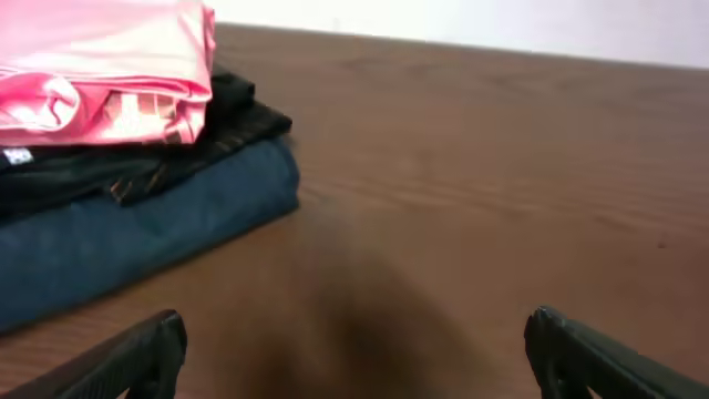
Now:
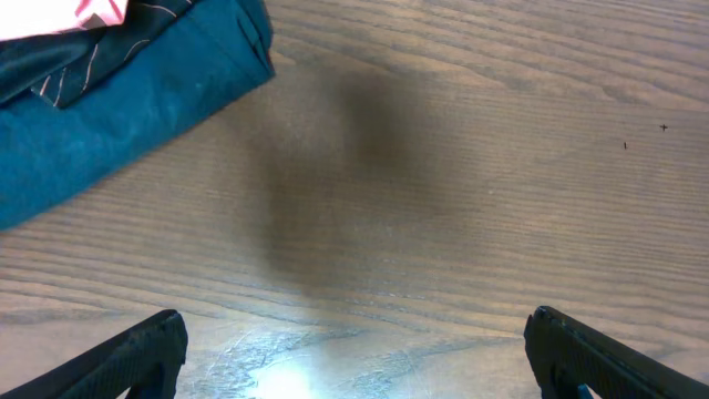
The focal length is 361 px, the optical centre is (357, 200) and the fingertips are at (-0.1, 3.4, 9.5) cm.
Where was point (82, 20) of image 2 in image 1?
[167, 133]
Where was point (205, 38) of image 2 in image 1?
[249, 170]
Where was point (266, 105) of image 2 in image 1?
[289, 231]
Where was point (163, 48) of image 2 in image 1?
[215, 173]
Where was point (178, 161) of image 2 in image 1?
[203, 273]
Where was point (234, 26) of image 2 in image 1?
[273, 165]
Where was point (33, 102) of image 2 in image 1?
[101, 199]
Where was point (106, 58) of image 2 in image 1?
[170, 172]
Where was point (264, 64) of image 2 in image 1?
[292, 196]
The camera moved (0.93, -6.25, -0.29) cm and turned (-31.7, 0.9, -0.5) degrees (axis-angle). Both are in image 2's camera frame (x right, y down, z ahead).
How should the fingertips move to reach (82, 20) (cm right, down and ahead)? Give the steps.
In image 1: (167, 133)
Lens distortion: small
Corrected for the turn = (167, 133) rotated by (31.7, -0.9, 0.5) degrees = (97, -133)
Disparity in y = -133 − 20 = -153 px
Pixels from centre = -133 − 200 = -333 px
Depth = (focal length × move down − pixels from centre × move ahead) ÷ disparity = (361 × (-6.25) − (-333) × (-0.29)) ÷ (-153) = (-2256.25 − 96.57) ÷ (-153) = -2352.82 ÷ (-153) = 15.4 cm
Right of the camera ≈ -11.9 cm
Down from the camera ≈ -7.8 cm
Offset = (right, down, depth) − fingertips = (-11.9, -7.8, 15.4) − (-0.1, 3.4, 9.5) = (-11.8, -11.2, 5.9) cm
Is that point where the fingertips would close? no
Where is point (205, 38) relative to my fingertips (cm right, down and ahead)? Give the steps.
In image 1: (249, 170)
Lens distortion: small
Corrected for the turn = (249, 170) rotated by (31.7, -0.9, 0.5) degrees = (217, -69)
Disparity in y = -69 − 38 = -107 px
Pixels from centre = -69 − 200 = -269 px
Depth = (focal length × move down − pixels from centre × move ahead) ÷ disparity = (361 × (-6.25) − (-269) × (-0.29)) ÷ (-107) = (-2256.25 − 78.01) ÷ (-107) = -2334.26 ÷ (-107) = 21.8 cm
Right of the camera = (x − centre x) × depth ÷ focal length = (205 − 357) × 21.8 ÷ 361 = -9.2 cm
Down from the camera = (y − centre y) × depth ÷ focal length = (38 − 200) × 21.8 ÷ 361 = -9.8 cm
Offset = (right, down, depth) − fingertips = (-9.2, -9.8, 21.8) − (-0.1, 3.4, 9.5) = (-9.1, -13.2, 12.3) cm
Is that point where the fingertips would close? no
